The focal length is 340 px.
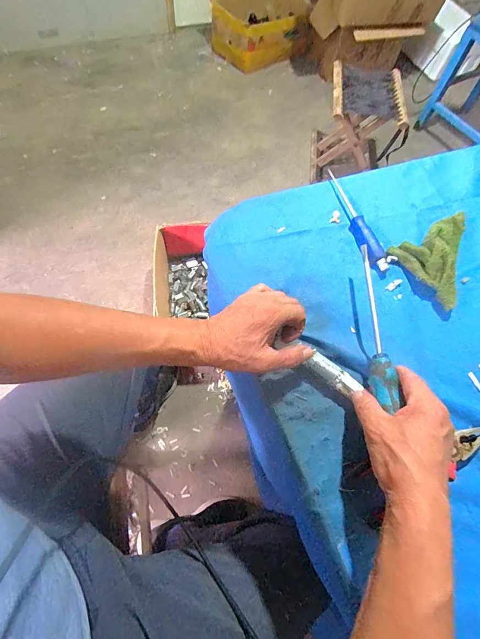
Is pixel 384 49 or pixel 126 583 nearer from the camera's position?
pixel 126 583

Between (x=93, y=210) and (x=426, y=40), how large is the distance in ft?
6.028

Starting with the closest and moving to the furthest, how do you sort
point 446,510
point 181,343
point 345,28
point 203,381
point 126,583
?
point 446,510 → point 181,343 → point 126,583 → point 203,381 → point 345,28

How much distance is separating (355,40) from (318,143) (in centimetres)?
57.1

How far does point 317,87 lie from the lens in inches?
66.27

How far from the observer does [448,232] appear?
467mm

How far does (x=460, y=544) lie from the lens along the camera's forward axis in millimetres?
323

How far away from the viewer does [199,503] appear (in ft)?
2.868

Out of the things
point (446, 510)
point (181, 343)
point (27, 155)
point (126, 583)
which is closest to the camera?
point (446, 510)

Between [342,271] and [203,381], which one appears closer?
[342,271]

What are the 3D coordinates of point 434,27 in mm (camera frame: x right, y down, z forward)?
(936, -1408, 1624)

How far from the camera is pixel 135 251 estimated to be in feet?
3.920

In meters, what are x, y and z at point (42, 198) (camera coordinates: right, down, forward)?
(-0.735, -0.450, 1.253)

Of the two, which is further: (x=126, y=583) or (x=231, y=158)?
(x=231, y=158)

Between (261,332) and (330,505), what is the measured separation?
0.182 m

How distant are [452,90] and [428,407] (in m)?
2.009

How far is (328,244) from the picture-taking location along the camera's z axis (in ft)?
1.556

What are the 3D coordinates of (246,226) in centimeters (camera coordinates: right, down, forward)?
(1.0, -13.0, 46.8)

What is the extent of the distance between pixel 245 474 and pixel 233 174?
1118mm

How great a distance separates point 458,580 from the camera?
1.016ft

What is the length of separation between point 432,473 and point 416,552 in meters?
0.058

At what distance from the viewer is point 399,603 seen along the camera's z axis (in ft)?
0.732

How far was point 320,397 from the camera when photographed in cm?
37.5
